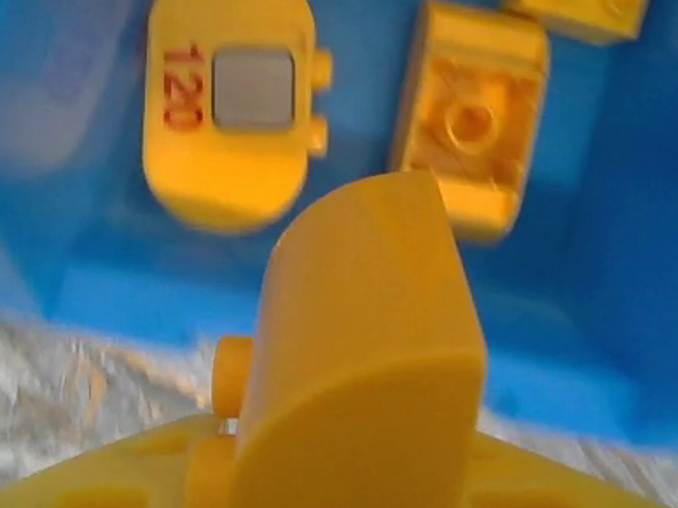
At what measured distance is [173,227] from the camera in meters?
0.165

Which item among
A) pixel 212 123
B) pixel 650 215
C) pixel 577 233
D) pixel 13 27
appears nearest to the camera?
pixel 13 27

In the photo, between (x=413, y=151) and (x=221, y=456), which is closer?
(x=221, y=456)

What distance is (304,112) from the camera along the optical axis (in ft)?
0.515

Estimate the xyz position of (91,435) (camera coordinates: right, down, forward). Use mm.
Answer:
(-72, 53, 201)

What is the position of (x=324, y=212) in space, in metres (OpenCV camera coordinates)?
(-0.002, -0.005, 0.073)

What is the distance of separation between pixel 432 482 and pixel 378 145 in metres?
0.144

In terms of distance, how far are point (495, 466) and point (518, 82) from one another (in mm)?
121

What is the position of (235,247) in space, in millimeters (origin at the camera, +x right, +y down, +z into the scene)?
(-25, -2, 166)

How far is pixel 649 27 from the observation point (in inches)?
7.32

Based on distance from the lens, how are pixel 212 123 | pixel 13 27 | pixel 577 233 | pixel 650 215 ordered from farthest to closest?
1. pixel 577 233
2. pixel 650 215
3. pixel 212 123
4. pixel 13 27

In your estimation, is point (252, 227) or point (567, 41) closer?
point (252, 227)

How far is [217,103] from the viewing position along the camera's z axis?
153mm

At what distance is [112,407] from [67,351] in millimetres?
21

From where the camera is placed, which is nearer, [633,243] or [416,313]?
[416,313]

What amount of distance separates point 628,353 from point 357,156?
0.281 ft

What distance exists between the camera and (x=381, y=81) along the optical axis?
7.44 inches

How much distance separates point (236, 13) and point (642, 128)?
111 mm

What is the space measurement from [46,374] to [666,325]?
0.164 metres

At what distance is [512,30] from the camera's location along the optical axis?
0.568 ft

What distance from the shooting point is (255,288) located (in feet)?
0.486

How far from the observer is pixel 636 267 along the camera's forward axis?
0.582 feet

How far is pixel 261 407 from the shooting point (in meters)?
0.056
